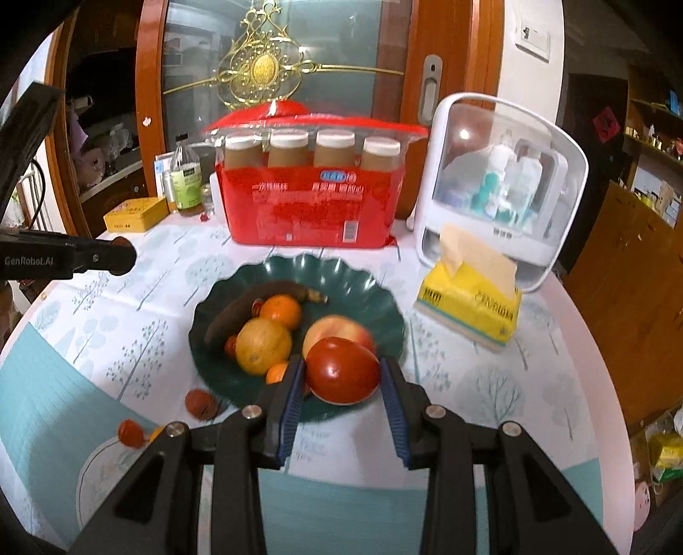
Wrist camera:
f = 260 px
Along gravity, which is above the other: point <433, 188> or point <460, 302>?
point <433, 188>
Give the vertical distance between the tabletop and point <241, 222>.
1.9 in
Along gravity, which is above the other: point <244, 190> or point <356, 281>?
point <244, 190>
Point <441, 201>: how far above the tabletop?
4.7 in
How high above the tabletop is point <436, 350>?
0.0 in
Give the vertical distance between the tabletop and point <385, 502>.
0.0 in
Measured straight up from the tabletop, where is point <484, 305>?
2.0 in
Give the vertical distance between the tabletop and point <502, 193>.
6.0 in
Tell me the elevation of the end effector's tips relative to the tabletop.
4.9 in
